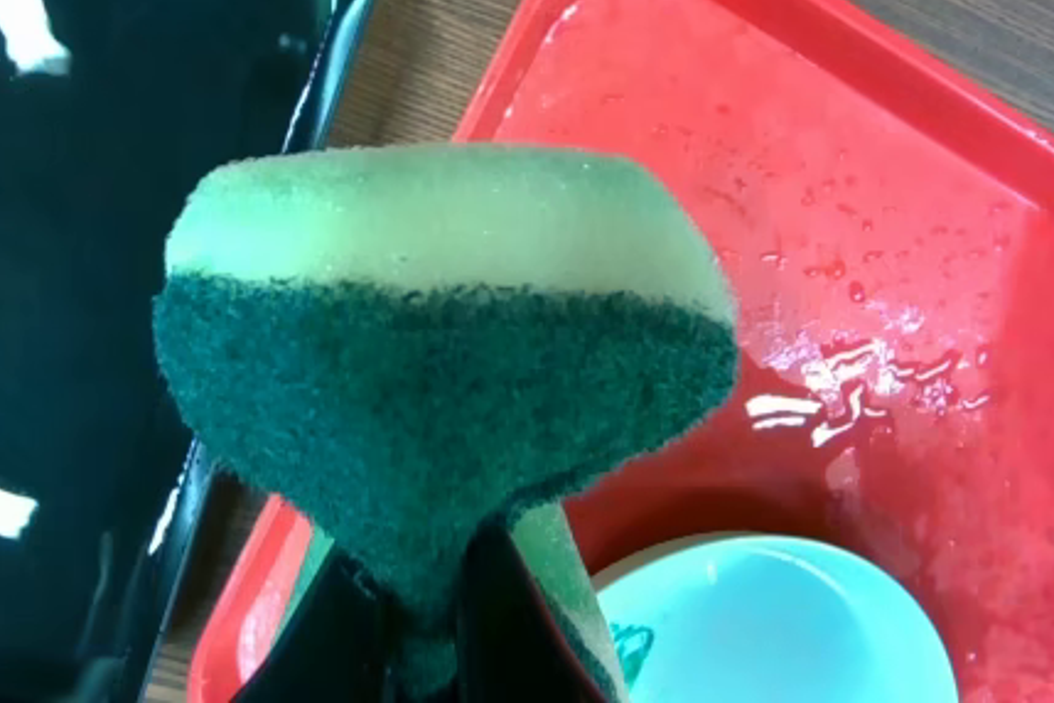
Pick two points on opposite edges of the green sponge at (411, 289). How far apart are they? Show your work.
Physical size ≈ 4.2 cm
Edge pixels: (297, 158), (581, 484)
Size in the image = √((581 − 297)² + (484 − 158)²) = 432 px
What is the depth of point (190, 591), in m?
0.25
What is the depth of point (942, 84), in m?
0.24
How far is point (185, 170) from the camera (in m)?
0.22
